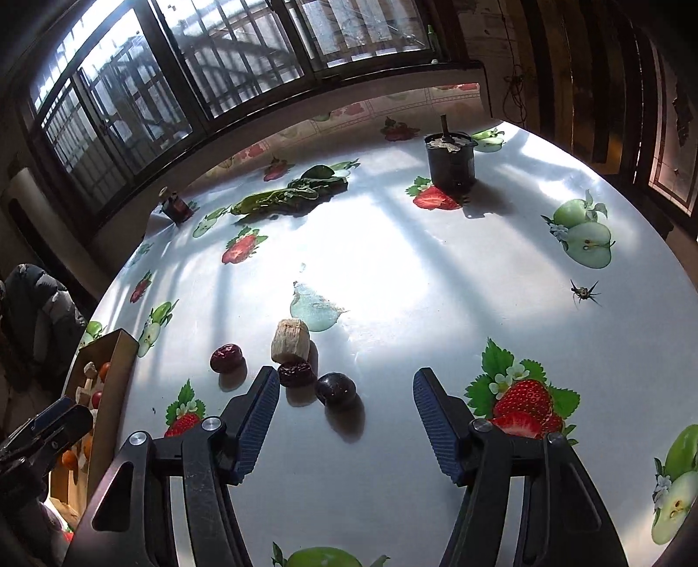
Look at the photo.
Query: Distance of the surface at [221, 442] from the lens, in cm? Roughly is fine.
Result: 7 centimeters
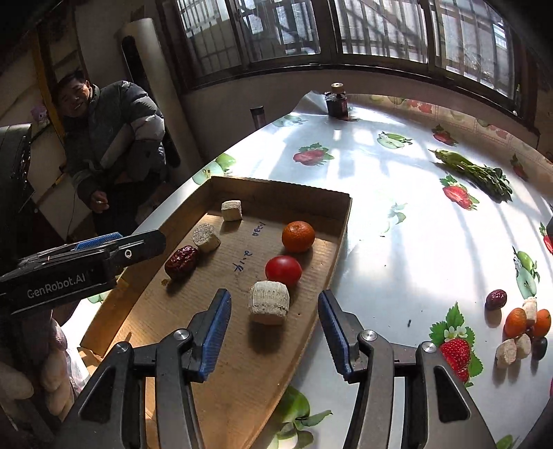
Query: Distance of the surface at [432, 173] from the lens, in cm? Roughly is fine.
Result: 27 centimeters
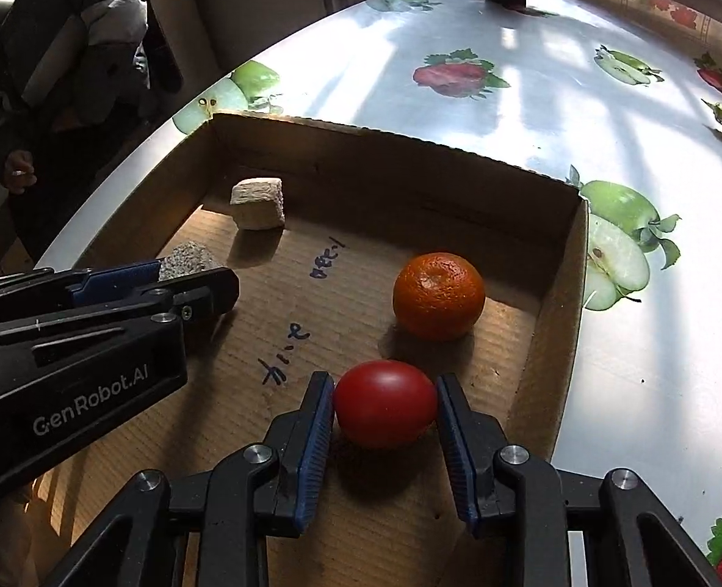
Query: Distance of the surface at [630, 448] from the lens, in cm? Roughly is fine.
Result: 11 centimeters
